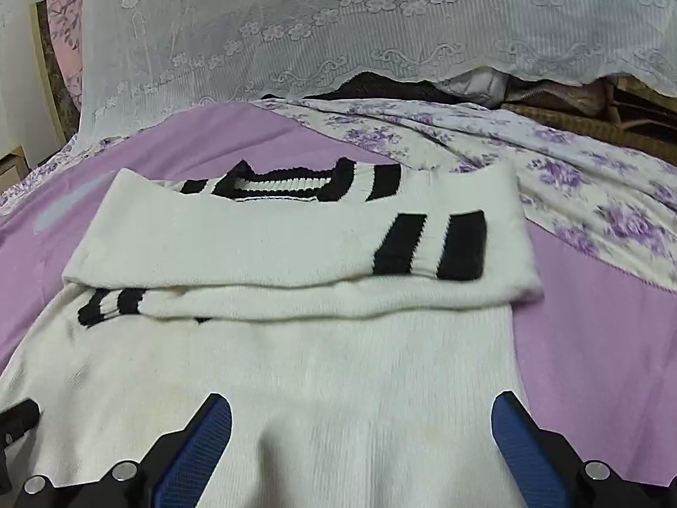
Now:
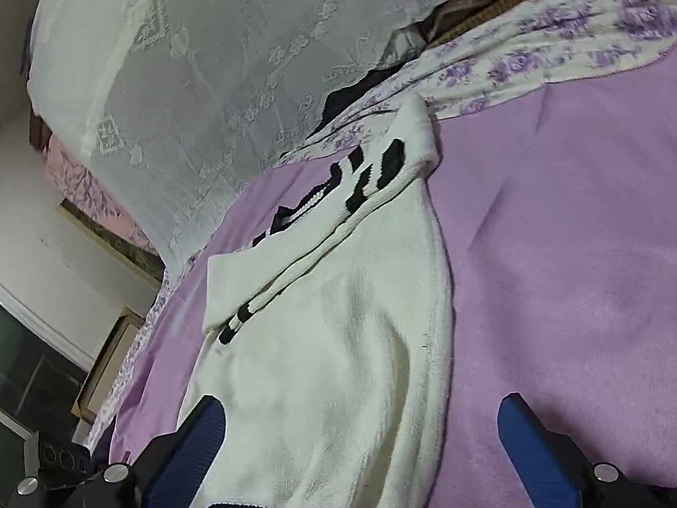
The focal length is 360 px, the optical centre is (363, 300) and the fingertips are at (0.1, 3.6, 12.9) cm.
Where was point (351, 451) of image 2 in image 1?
out of view
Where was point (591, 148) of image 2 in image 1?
out of view
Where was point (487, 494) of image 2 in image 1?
out of view
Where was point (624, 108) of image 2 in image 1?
out of view
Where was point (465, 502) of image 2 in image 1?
out of view
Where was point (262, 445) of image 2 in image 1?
out of view
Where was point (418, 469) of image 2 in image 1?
out of view
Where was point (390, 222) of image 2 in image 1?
[457, 360]
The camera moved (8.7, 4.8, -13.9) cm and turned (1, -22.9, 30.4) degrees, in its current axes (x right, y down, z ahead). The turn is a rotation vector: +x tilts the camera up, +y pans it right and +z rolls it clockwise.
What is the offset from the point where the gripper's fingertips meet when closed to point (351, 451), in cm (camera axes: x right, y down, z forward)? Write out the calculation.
In image 1: out of view, so can't triangulate
Depth ≈ 15.5 cm
Right of the camera ≈ -0.5 cm
Down from the camera ≈ 6.9 cm
From the fingertips = (right, down, depth) - fingertips = (-0.5, 6.9, 15.5) - (0.1, 3.6, 12.9) = (-0.6, 3.3, 2.6) cm
Would closing now pinch that exact spot? no
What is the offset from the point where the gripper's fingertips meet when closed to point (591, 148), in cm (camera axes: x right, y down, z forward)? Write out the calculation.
In image 1: out of view, so can't triangulate
Depth ≈ 16.0 cm
Right of the camera ≈ 12.9 cm
Down from the camera ≈ -8.6 cm
From the fingertips = (right, down, depth) - fingertips = (12.9, -8.6, 16.0) - (0.1, 3.6, 12.9) = (12.8, -12.2, 3.1) cm
Would closing now pinch that exact spot? no
